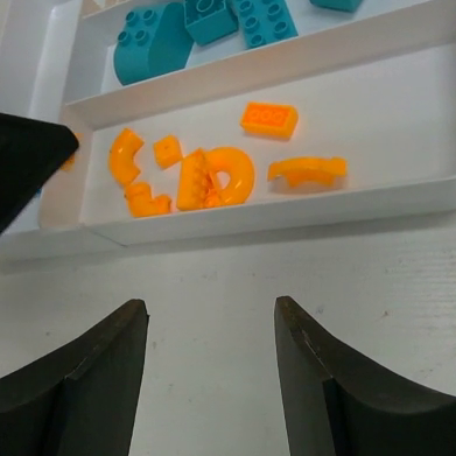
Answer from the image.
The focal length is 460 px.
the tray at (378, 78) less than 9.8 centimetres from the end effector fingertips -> No
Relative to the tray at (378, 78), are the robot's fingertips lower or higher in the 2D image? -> Lower
